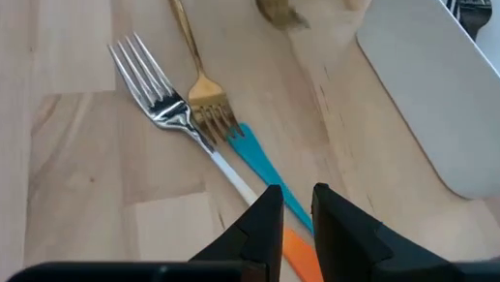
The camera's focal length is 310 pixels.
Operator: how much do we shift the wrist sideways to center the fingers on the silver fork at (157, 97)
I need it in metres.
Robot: left: 0.086
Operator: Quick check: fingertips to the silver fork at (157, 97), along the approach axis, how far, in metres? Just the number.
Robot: 0.108
